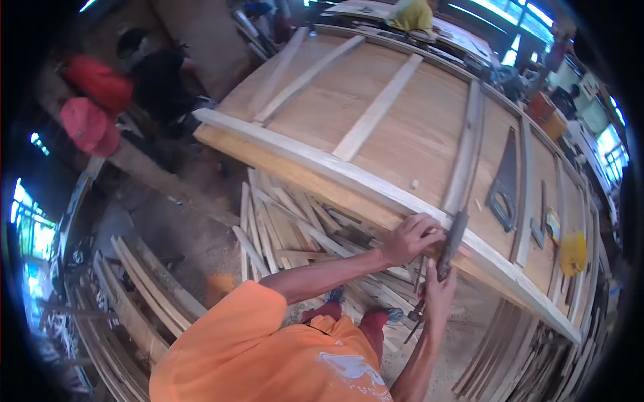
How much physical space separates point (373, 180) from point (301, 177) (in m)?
0.181

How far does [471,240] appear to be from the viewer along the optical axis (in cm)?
39.3

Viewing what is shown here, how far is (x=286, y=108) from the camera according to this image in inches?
24.52

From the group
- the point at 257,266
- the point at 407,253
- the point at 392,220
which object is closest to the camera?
the point at 407,253

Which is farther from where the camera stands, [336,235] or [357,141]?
[336,235]

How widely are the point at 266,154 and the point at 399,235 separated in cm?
40.1

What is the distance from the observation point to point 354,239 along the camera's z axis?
55.83 inches

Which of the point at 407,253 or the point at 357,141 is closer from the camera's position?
the point at 407,253

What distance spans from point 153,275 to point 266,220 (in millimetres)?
1053

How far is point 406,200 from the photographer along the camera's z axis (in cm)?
43.3

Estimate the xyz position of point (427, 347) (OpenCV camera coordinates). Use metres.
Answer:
(0.206, 0.262, 0.300)

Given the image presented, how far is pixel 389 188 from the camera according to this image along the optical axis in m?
0.448

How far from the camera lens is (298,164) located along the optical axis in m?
0.524

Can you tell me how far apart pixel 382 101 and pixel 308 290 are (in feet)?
1.825

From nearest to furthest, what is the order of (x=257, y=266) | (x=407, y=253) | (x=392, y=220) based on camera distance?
(x=407, y=253) < (x=392, y=220) < (x=257, y=266)

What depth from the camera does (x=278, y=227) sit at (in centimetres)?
140.8

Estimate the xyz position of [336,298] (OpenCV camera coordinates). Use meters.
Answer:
(0.104, 0.607, 1.398)

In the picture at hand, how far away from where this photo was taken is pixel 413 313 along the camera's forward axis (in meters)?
0.365

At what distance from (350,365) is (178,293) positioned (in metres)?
1.343

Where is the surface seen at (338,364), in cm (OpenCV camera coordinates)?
(3.0, 28.1, 30.9)

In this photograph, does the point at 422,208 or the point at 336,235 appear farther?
the point at 336,235

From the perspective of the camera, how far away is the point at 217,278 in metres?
1.532

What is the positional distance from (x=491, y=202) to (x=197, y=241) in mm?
2096
